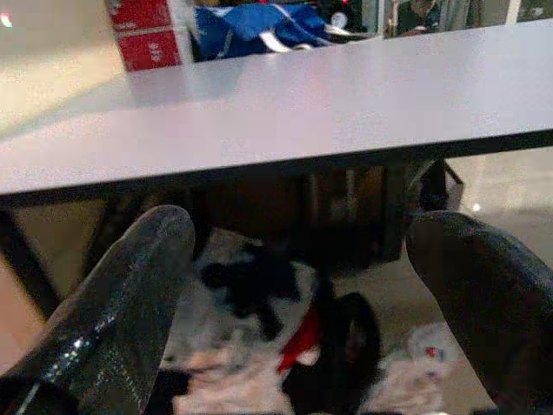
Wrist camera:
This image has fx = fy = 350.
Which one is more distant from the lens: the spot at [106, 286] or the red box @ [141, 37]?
The red box @ [141, 37]
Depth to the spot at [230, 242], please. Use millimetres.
949 mm
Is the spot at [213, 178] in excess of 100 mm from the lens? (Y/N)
Y
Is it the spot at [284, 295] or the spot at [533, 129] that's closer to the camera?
The spot at [533, 129]
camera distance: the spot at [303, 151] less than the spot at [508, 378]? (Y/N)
N
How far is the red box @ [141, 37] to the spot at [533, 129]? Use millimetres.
891 mm
